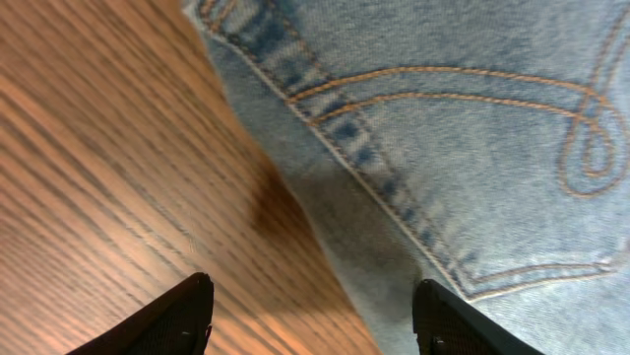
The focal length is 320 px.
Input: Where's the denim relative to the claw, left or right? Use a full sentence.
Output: Relative to the gripper, the denim is on the right.
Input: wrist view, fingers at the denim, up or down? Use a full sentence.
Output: Seen from the hand camera, aiming at the denim calls for a shift up.
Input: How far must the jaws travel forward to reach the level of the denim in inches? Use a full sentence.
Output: In the gripper's forward direction, the gap from the tips to the denim measures 1.7 inches.
